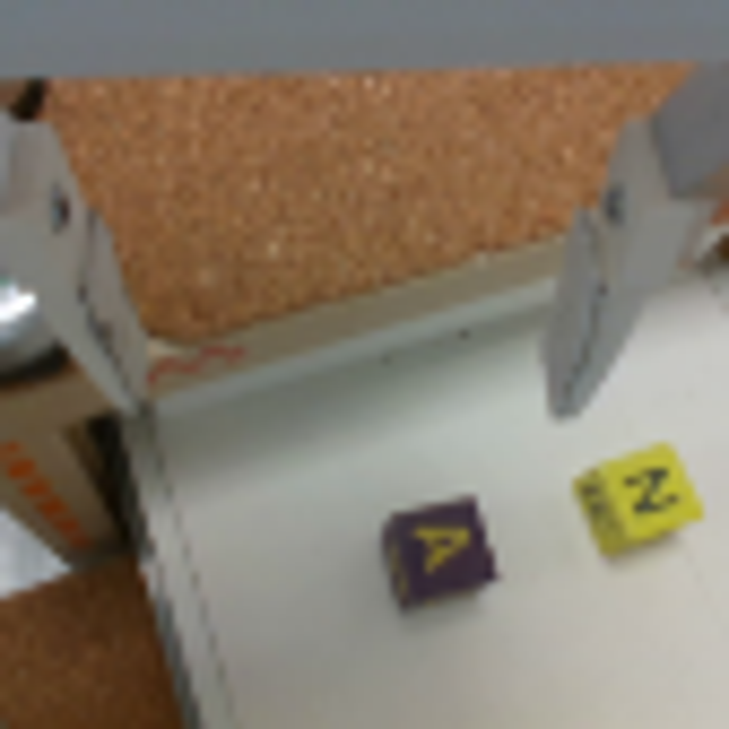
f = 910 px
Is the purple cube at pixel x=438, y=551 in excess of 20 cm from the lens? Yes.
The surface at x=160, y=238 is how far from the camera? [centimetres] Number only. 30.7
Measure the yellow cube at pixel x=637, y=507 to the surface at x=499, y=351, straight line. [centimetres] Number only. 9.7
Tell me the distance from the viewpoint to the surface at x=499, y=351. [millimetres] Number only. 428
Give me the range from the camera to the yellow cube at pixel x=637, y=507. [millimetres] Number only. 374
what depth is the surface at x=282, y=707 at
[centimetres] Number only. 36.2
